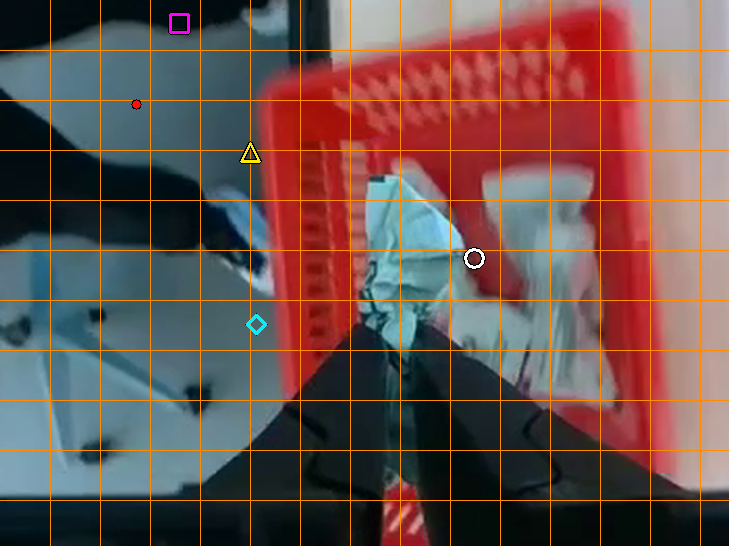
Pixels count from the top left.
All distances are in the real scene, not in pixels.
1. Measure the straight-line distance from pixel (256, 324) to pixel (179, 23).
approx. 0.6m
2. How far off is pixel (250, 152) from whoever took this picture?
approx. 1.3m
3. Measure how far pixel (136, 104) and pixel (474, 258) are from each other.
approx. 1.3m
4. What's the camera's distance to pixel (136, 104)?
approx. 1.4m
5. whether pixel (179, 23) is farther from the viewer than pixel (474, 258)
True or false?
true
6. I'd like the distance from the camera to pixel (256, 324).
approx. 1.3m
